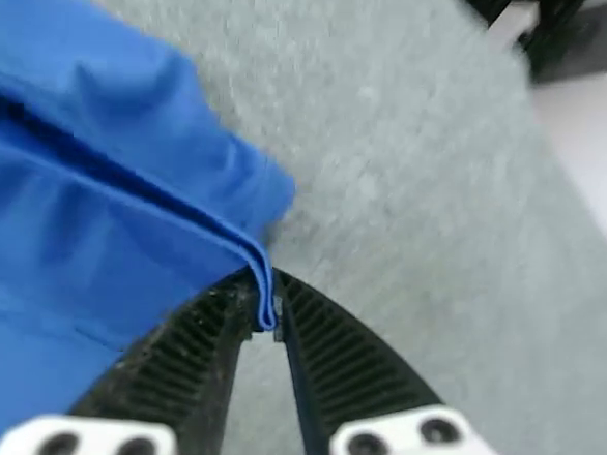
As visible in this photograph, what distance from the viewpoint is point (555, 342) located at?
1.368 ft

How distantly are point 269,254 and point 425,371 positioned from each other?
0.159m

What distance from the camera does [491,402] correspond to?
1.292ft

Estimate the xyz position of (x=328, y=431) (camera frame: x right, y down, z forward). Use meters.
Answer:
(0.004, 0.034, 0.081)

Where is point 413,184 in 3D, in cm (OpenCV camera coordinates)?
(8.1, -3.1, 34.4)

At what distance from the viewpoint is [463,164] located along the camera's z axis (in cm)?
36.0

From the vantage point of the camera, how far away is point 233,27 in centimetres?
28.6

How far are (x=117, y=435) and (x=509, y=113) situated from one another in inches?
14.89

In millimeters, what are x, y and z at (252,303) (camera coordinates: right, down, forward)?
(-13, 20, 122)

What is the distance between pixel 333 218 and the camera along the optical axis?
0.320 m

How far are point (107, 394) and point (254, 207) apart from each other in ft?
0.587

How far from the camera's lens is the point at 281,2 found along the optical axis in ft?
0.971

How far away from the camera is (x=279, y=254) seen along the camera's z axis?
0.307m

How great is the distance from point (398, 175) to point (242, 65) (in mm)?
132

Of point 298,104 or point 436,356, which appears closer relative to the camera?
point 298,104

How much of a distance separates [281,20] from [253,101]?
0.056 meters

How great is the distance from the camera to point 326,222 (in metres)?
0.318

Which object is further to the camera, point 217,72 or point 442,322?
point 442,322

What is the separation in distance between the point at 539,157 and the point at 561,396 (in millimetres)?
213

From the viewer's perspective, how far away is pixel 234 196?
25.2 centimetres

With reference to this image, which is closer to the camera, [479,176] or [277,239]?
[277,239]
